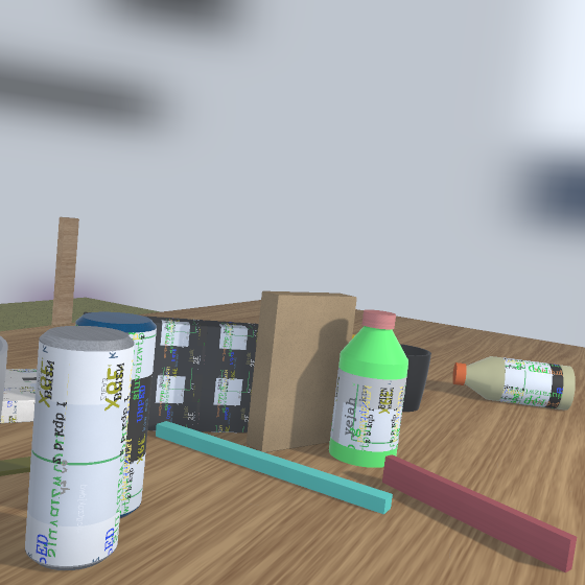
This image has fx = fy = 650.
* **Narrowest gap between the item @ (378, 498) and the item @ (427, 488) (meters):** 0.034 m
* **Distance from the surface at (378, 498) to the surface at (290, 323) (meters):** 0.173 m
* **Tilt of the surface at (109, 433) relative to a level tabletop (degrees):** 90°
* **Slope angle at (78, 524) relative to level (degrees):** 90°
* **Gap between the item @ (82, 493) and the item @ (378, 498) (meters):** 0.160 m
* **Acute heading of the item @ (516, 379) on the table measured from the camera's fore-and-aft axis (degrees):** 84°
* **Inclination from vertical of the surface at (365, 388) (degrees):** 0°
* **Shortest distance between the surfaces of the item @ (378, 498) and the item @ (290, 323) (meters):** 0.023 m
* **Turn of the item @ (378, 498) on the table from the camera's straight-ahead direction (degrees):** 60°
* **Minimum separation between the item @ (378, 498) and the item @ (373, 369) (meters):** 0.062 m
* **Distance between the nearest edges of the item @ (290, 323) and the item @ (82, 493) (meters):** 0.197 m
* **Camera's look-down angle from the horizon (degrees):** 6°
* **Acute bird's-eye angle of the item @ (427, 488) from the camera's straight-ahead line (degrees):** 41°
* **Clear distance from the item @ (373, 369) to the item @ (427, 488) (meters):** 0.028 m
